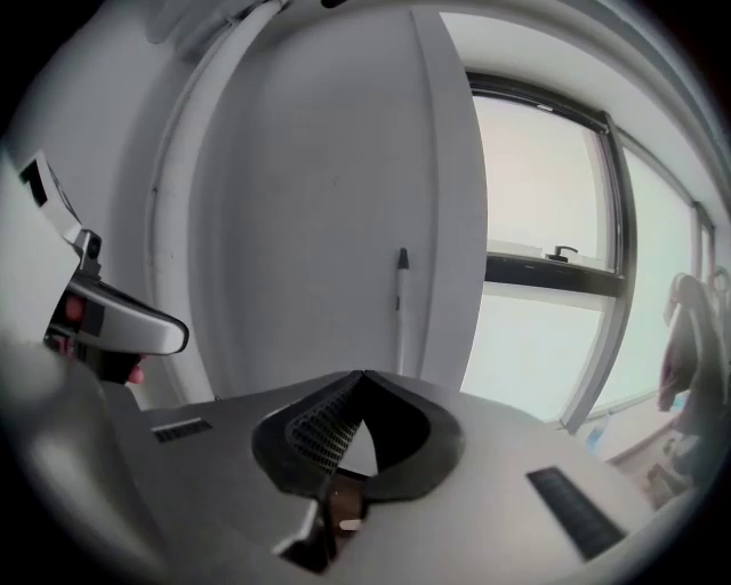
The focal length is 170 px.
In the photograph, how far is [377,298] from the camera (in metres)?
0.35

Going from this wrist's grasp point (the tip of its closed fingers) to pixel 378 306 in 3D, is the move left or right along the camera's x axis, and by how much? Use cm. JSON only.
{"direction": "right", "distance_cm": 3.2}

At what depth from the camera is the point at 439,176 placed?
27.1cm

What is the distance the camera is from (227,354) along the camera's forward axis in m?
0.56

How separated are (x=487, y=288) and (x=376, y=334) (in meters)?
0.49

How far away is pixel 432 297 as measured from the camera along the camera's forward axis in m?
0.31

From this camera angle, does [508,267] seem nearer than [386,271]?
No

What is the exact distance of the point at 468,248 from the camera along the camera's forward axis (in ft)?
0.90

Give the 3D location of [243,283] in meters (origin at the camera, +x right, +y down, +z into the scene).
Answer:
(-0.372, -0.019, 0.459)

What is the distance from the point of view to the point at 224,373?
0.58 meters

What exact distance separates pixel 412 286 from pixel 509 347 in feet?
2.02

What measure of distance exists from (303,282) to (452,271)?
1.063 ft

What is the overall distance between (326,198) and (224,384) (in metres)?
0.89

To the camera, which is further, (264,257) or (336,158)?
(264,257)

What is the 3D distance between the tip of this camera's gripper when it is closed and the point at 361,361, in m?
0.30

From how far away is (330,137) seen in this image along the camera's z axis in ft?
1.04

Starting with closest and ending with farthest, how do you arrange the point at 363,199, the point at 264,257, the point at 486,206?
the point at 486,206 → the point at 363,199 → the point at 264,257

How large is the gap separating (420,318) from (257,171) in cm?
57.5

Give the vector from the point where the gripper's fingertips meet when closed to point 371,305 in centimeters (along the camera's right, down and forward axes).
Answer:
(1.8, -2.1, 24.6)

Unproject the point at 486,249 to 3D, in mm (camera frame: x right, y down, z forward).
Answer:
(211, -71, 264)

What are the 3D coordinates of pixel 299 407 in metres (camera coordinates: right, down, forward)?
(-0.029, 0.051, 0.063)

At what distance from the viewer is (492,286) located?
0.56m

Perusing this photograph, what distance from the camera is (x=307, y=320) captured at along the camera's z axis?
1.343 ft

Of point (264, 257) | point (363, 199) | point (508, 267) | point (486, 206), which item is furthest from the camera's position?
point (508, 267)

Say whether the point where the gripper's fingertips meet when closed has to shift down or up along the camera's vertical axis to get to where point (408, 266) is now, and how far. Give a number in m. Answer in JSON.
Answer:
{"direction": "up", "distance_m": 0.096}

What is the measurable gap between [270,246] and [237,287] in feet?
0.66

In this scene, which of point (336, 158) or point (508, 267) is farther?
point (508, 267)
